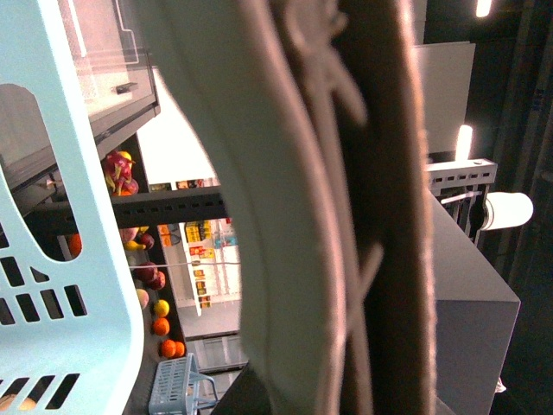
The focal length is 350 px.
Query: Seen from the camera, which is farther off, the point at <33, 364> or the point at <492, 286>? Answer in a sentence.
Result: Depth comparison of the point at <33, 364> and the point at <492, 286>: the farther is the point at <492, 286>.
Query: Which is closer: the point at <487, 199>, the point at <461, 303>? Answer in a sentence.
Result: In the comparison between the point at <487, 199> and the point at <461, 303>, the closer to the camera is the point at <461, 303>.
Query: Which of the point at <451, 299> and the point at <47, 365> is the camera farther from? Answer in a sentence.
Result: In terms of distance to the camera, between the point at <451, 299> and the point at <47, 365> the larger belongs to the point at <451, 299>.
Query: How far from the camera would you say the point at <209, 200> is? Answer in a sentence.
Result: The distance between the lens and the point at <209, 200> is 61.8 centimetres.
